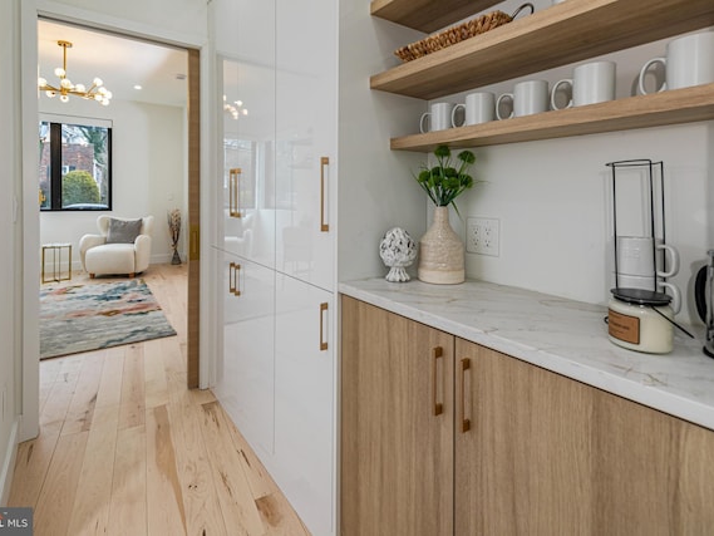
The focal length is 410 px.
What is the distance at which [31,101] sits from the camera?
2057 millimetres

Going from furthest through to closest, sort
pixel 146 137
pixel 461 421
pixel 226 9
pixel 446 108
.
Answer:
pixel 146 137 > pixel 226 9 > pixel 446 108 > pixel 461 421

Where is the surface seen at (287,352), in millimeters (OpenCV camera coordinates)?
(-282, 342, 1666)

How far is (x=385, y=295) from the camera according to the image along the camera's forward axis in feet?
3.99

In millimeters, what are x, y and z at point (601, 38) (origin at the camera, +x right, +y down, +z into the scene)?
(590, -555, 1007)

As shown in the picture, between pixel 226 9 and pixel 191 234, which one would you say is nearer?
pixel 226 9

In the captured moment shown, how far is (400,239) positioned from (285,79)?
813mm

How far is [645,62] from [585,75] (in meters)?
0.18

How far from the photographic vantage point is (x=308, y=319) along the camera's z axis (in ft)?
4.97

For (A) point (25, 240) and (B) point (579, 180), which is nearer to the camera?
(B) point (579, 180)

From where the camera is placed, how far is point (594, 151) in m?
1.14

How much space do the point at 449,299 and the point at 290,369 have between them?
784 mm

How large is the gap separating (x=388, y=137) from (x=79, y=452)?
2091mm

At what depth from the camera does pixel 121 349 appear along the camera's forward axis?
3.43 metres

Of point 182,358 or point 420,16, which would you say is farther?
point 182,358

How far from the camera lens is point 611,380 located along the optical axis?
676mm

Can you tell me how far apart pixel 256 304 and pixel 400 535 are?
1156 mm

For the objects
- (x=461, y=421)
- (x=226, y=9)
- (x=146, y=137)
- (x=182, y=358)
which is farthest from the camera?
(x=146, y=137)

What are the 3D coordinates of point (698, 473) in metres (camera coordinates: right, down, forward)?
(0.48, 0.29, 0.59)

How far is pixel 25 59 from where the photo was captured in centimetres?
203

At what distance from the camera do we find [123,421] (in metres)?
2.31

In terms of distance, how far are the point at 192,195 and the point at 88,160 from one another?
581 cm

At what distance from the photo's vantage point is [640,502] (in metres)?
0.65
